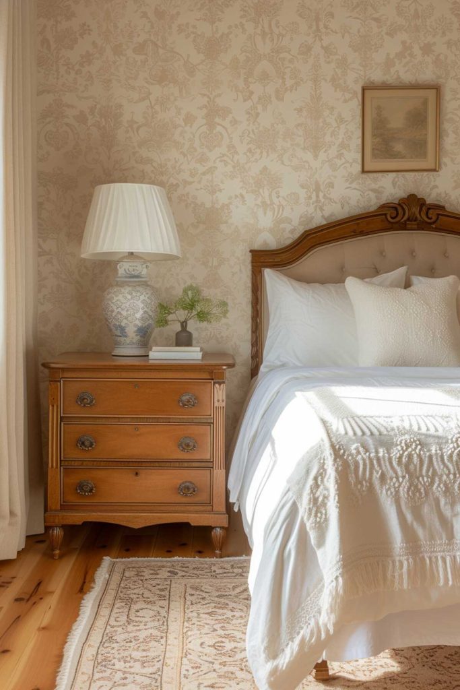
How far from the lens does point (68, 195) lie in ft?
10.5

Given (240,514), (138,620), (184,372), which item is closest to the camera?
(138,620)

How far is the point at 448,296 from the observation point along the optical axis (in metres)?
2.86

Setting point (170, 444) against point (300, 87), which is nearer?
point (170, 444)

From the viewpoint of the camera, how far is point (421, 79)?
3.27m

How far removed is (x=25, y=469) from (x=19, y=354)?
0.49 m

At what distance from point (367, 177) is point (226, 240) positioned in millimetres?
731

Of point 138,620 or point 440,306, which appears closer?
point 138,620

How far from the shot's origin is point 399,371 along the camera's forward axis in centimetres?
248

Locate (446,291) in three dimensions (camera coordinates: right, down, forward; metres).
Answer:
(0.89, -0.22, 2.87)

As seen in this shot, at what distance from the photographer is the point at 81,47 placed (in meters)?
3.20

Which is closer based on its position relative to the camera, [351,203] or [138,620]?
[138,620]

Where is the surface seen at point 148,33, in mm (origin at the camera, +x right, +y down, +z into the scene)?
(-376, -1439, 3213)

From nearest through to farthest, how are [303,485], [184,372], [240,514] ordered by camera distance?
1. [303,485]
2. [184,372]
3. [240,514]

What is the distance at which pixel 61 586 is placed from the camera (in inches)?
91.7

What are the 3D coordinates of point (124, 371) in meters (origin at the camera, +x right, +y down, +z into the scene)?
(-0.40, 0.10, 2.64)

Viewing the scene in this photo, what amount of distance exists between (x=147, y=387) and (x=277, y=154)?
4.34ft

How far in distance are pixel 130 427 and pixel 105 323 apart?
713 mm

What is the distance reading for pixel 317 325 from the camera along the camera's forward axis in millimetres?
2967

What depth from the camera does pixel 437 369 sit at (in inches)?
99.0

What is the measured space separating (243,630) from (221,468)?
2.36 feet

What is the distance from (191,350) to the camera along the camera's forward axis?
2754 millimetres

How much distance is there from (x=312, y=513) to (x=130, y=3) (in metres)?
2.65
